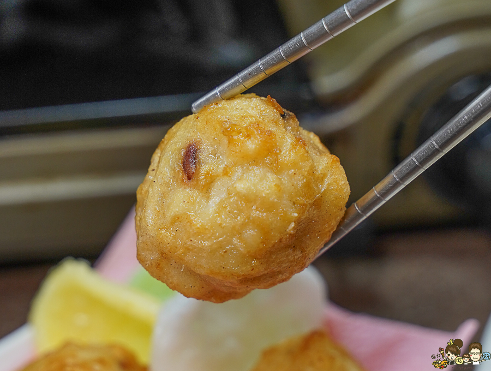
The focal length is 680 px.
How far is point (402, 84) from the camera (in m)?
0.25
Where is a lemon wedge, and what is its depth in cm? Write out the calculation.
Pixel: (91, 311)
Opposite edges: (34, 299), (153, 324)
Apparent span = sqrt((153 - 34)^2 + (324 - 299)^2) = 122 px
Actual span ≈ 3.8 cm
Depth = focal length * actual span / apparent span = 680 * 3.8 / 122 = 21.2 cm
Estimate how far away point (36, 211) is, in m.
0.29
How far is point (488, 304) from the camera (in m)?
0.26
